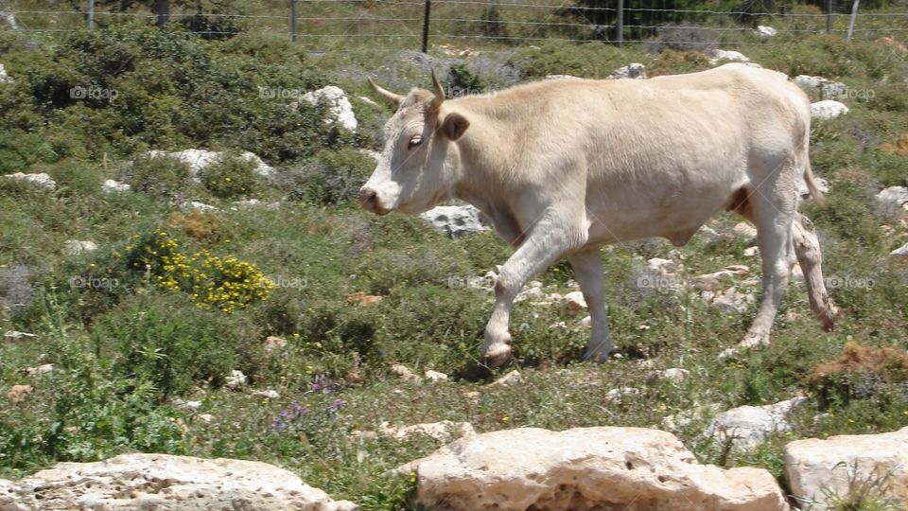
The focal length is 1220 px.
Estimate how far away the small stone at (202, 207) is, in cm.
1404.7
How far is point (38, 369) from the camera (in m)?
8.742
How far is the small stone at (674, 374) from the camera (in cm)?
890.6
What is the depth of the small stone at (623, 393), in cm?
834.4
